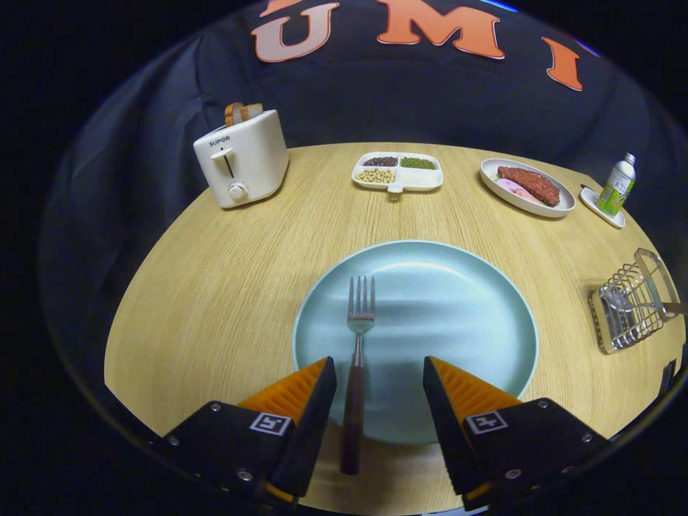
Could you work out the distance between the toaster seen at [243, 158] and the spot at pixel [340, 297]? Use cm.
The distance is about 29.7 centimeters.
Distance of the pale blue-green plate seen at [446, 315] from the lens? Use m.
Maybe 0.194 meters.
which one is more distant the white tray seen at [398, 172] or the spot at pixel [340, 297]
The farther one is the white tray seen at [398, 172].
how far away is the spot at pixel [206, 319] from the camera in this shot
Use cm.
22.6 centimeters, roughly.
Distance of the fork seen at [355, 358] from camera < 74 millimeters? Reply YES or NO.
NO
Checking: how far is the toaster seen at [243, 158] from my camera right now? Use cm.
Approximately 32.1 centimeters.
